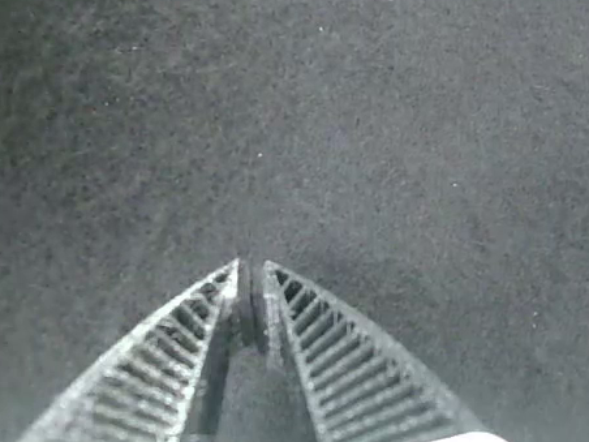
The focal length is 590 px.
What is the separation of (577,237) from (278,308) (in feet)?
0.336

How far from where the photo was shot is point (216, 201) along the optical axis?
0.509 feet

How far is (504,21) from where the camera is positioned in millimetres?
180

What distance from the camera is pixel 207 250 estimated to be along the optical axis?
0.153 m

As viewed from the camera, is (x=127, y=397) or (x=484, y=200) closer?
(x=127, y=397)

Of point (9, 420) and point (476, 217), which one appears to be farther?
point (476, 217)

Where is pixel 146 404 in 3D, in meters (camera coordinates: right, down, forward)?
(-0.023, 0.028, 0.093)

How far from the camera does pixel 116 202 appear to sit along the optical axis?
0.150 metres

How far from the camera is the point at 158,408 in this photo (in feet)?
0.306

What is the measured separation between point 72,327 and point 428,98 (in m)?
0.114

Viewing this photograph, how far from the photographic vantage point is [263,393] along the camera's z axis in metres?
0.148

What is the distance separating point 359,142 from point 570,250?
70mm

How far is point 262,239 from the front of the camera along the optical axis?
0.156 metres

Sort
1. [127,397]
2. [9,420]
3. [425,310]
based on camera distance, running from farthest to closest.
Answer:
[425,310] → [9,420] → [127,397]

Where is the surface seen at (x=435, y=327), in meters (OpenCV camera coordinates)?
(0.038, 0.029, 0.161)

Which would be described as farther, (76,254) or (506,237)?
(506,237)

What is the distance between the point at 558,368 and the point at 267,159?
0.099 meters

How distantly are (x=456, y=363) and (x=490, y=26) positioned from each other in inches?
3.95

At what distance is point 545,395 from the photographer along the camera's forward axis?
16.5 cm

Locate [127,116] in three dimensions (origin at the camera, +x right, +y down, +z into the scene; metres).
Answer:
(-0.044, -0.027, 0.154)

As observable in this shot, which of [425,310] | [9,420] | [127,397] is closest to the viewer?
[127,397]

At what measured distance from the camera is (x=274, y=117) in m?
0.162

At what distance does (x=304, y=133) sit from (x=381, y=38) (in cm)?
3.8
